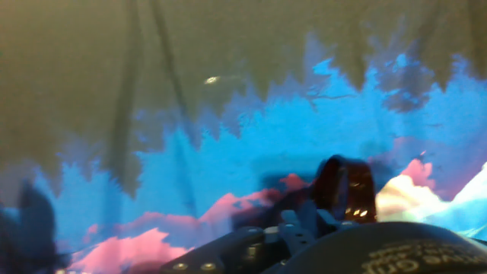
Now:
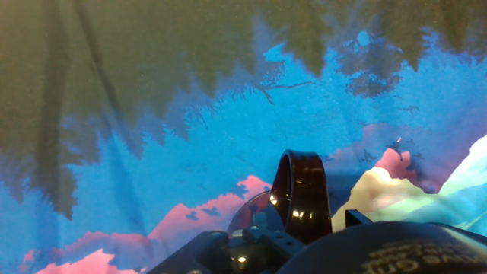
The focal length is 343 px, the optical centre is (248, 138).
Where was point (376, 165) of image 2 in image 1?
[402, 173]
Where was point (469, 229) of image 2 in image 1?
[476, 233]
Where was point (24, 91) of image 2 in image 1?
[101, 84]
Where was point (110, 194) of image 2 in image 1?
[170, 180]
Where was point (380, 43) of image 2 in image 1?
[415, 66]
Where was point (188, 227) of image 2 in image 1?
[233, 215]
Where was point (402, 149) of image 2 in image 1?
[426, 160]
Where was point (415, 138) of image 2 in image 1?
[437, 151]
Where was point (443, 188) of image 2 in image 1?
[456, 197]
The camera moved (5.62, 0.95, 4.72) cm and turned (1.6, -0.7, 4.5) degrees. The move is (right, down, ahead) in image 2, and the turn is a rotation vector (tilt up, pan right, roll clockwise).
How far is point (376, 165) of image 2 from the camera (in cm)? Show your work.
In image 1: (402, 173)
Lens distortion: small
Corrected for the turn = (402, 173) rotated by (-1.6, 0.7, -4.5) degrees = (410, 170)
Disparity in x = 410 - 376 = 34 px
Pixels from centre = 410 - 248 = 162 px
Depth = (focal length × move right - pixels from centre × move ahead) / disparity = (343 × 5.62 - 162 × 4.72) / 34 = (1927.66 - 764.64) / 34 = 1163.02 / 34 = 34.2 cm
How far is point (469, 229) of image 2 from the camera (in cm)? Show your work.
In image 1: (476, 233)
Lens distortion: small
Corrected for the turn = (476, 233) rotated by (-1.6, 0.7, -4.5) degrees = (491, 226)
Disparity in x = 491 - 469 = 22 px
Pixels from centre = 491 - 248 = 243 px
Depth = (focal length × move right - pixels from centre × move ahead) / disparity = (343 × 5.62 - 243 × 4.72) / 22 = (1927.66 - 1146.96) / 22 = 780.7 / 22 = 35.5 cm
